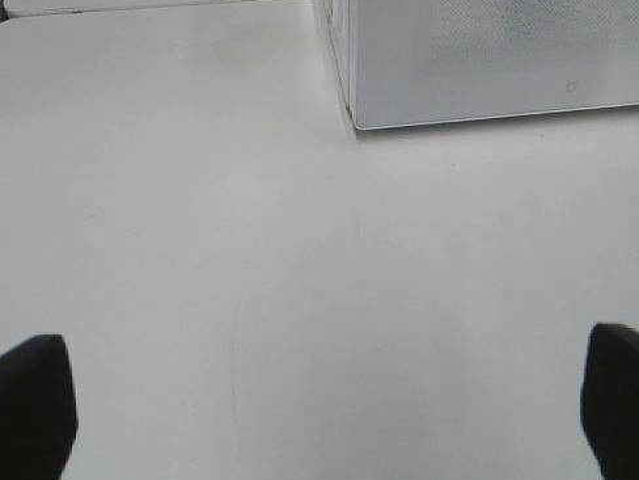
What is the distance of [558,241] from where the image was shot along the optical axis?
0.464 meters

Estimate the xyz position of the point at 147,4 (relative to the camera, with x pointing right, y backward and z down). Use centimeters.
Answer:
(-18.8, -69.4, -25.7)

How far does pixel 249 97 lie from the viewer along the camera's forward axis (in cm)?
58.5

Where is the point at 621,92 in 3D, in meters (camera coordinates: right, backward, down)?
(0.247, -0.525, -0.121)

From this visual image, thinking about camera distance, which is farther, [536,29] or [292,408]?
[536,29]

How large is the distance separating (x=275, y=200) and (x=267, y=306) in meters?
0.098

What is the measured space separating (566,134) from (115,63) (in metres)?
0.424

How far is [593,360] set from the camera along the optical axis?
0.389 ft

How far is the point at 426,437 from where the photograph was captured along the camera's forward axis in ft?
1.245

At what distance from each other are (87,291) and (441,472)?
262 mm

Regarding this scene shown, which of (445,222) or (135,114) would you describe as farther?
(135,114)

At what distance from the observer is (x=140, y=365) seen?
1.368 feet

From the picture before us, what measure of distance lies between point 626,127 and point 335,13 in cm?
26.0

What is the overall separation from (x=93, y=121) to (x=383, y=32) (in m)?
0.277

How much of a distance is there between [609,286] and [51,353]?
40.5 centimetres

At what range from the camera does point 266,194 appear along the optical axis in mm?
507

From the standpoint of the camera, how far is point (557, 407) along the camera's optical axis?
387 millimetres

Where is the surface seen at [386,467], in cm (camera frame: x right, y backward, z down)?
(3.7, -37.0, 12.6)

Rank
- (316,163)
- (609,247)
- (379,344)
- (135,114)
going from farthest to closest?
(135,114)
(316,163)
(609,247)
(379,344)

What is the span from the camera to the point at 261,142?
1.790 feet

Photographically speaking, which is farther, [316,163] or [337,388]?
[316,163]

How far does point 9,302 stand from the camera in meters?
0.452

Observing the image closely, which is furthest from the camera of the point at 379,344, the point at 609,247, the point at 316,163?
the point at 316,163
